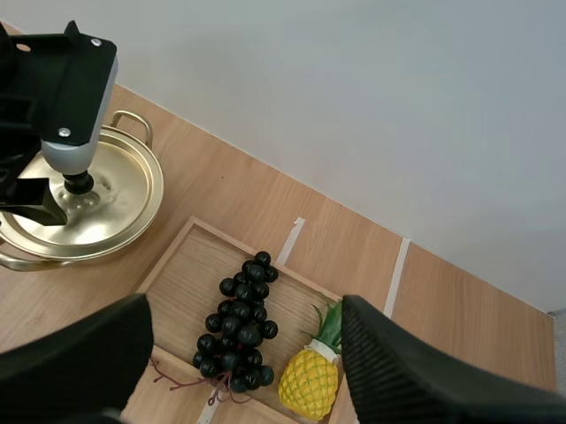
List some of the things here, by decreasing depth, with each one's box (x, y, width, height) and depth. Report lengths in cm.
wooden tray: [138, 217, 202, 206], 40.7 cm
gold metal pot: [0, 110, 164, 161], 37.6 cm
black grape bunch: [193, 252, 86, 144], 34.3 cm
yellow toy pineapple: [278, 300, 64, 120], 34.2 cm

